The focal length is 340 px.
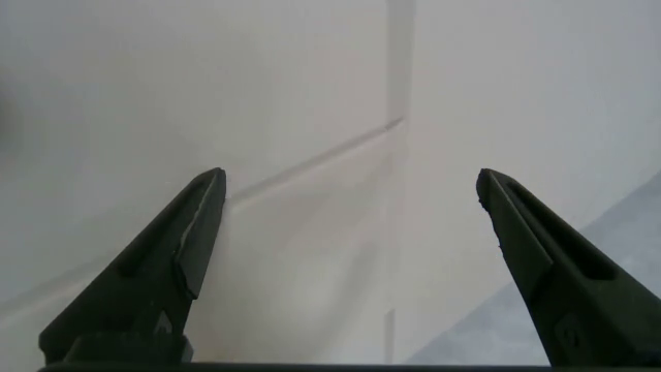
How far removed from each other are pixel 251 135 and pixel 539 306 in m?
0.142

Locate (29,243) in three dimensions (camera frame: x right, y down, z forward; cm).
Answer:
(-12.5, 2.5, 13.9)

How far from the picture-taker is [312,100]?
188 millimetres

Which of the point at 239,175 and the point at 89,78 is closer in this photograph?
the point at 89,78

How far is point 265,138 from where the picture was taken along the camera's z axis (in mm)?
182

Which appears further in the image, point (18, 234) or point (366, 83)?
point (366, 83)

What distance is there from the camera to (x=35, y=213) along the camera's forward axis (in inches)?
5.32

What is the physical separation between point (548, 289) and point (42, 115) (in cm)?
17.0

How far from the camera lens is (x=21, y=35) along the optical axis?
0.106 m

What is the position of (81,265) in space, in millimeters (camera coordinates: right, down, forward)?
(-116, 38, 157)

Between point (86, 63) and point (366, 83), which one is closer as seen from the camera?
point (86, 63)

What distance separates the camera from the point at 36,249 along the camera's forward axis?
0.142 metres

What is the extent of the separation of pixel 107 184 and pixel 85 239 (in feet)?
0.096

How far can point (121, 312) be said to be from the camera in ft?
0.219

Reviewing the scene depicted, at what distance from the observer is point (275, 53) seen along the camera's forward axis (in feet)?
0.525

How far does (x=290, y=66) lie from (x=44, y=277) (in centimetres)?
14.9

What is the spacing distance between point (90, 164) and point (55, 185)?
1.5cm

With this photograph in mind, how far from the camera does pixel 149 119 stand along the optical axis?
0.142 m

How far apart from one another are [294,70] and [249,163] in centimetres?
5.5

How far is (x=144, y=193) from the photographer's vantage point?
157mm

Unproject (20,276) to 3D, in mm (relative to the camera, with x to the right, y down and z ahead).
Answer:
(-133, 40, 144)
